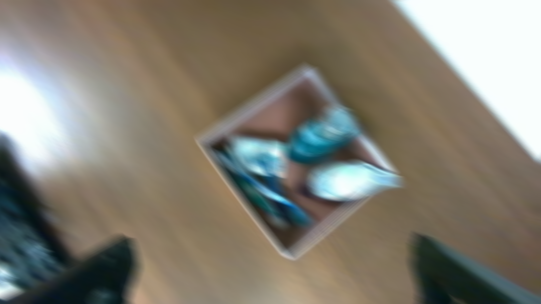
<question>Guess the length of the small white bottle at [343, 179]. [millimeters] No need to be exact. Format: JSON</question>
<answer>{"value_mm": 106}</answer>
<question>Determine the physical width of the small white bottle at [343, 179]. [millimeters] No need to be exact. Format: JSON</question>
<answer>{"value_mm": 42}</answer>
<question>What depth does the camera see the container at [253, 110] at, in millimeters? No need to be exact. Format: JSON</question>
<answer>{"value_mm": 386}</answer>
